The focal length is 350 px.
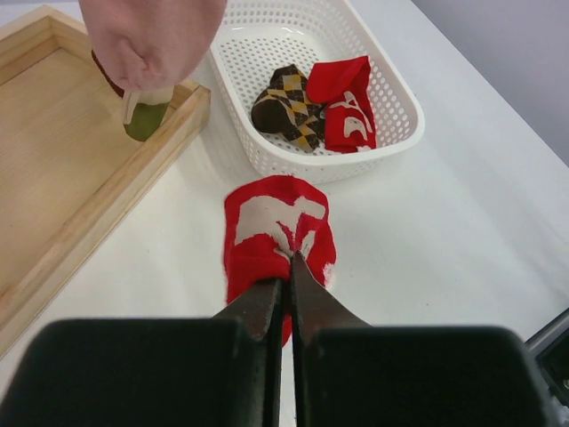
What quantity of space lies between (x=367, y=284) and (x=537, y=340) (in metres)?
0.223

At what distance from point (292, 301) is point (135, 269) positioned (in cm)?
30.1

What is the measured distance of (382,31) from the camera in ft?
2.214

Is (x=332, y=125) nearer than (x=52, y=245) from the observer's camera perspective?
No

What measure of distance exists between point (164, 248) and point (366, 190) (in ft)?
0.871

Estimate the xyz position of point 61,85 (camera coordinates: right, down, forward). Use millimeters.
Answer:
(-284, -161, 429)

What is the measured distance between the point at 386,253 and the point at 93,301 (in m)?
0.322

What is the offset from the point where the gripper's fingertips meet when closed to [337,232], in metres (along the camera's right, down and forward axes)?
(0.060, 0.003, 0.276)

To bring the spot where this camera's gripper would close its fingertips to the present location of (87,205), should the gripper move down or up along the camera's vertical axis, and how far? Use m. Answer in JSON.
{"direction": "up", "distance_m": 0.028}

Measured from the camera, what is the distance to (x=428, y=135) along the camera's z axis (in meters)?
0.553

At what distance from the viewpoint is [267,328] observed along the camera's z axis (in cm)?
7.1

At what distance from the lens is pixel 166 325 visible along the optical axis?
0.034 metres

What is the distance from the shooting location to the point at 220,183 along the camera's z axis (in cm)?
42.1

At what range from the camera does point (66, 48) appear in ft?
1.479

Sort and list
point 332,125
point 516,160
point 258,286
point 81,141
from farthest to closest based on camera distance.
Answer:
point 516,160
point 332,125
point 81,141
point 258,286

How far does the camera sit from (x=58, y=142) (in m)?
0.391

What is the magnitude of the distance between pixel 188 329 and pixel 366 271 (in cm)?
39.1

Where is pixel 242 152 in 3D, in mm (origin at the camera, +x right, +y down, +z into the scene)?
(-61, -81, 450)

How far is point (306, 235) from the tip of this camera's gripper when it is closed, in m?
0.014

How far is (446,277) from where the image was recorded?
1.412 feet

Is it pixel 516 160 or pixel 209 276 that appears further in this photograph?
pixel 516 160

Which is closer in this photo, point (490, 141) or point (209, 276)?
point (209, 276)

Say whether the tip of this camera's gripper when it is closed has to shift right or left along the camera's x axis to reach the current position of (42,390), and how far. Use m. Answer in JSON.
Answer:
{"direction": "left", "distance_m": 0.020}

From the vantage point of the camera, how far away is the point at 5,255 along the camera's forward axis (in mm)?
321

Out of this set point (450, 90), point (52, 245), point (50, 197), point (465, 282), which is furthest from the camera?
point (450, 90)

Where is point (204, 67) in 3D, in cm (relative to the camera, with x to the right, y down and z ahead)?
(-12.5, -21.7, 50.7)

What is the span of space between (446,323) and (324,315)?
37.7 centimetres
